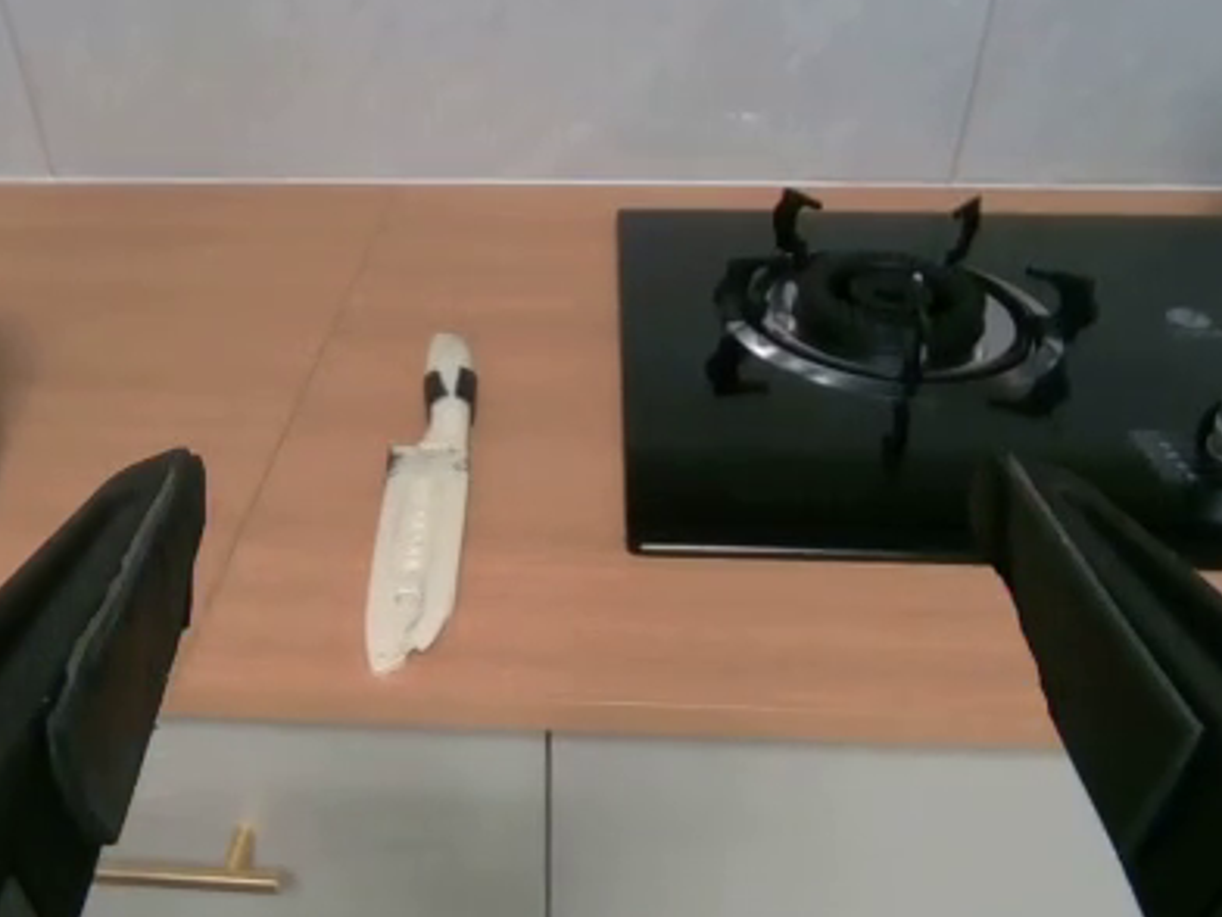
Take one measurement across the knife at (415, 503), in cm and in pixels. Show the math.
Real size ≈ 3.9 cm
Edges: (384, 499), (464, 510)
Size in the image = √((464 - 384)² + (510 - 499)²) = 81 px
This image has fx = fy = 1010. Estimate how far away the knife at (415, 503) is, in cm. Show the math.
Depth = focal length · real size / size in the image = 1010 · 3.9 / 81 = 48.6 cm
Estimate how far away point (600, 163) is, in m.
0.85
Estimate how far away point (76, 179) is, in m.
0.89
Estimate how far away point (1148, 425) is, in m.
0.54
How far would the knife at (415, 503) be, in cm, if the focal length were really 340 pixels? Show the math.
Depth = focal length · real size / size in the image = 340 · 3.9 / 81 = 16.4 cm
